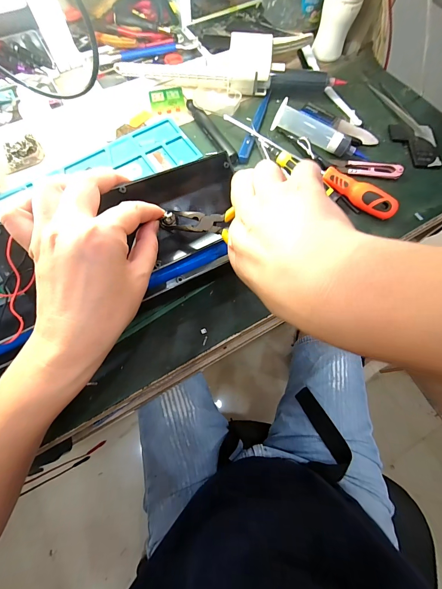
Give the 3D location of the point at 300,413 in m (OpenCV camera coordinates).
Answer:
(0.152, 0.230, 0.542)

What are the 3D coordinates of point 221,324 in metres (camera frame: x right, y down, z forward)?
(-0.001, 0.033, 0.302)

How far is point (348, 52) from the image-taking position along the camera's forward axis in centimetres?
46.3

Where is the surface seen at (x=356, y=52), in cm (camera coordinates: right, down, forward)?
(22.1, -39.7, 45.5)

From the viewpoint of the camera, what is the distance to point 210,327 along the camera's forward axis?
29.9 centimetres

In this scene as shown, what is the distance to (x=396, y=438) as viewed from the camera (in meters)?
0.974

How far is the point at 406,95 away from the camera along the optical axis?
0.436m

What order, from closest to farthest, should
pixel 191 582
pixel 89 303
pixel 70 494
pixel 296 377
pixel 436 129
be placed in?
pixel 89 303, pixel 191 582, pixel 436 129, pixel 296 377, pixel 70 494

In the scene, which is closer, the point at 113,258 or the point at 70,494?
the point at 113,258

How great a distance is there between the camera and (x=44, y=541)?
81.7cm

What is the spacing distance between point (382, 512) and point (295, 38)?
738mm

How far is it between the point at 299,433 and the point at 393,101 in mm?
573

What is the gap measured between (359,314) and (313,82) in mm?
463

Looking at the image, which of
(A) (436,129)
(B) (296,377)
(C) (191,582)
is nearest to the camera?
(C) (191,582)

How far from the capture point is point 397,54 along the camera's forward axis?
2.199ft

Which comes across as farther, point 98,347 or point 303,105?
point 303,105

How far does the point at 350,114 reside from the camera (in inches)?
16.39

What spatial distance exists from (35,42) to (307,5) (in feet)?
1.457

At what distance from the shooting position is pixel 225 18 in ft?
1.583

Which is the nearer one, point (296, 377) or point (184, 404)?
point (184, 404)

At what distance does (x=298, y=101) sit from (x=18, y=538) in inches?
50.74

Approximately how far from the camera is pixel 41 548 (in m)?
0.808

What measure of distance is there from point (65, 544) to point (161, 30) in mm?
1299
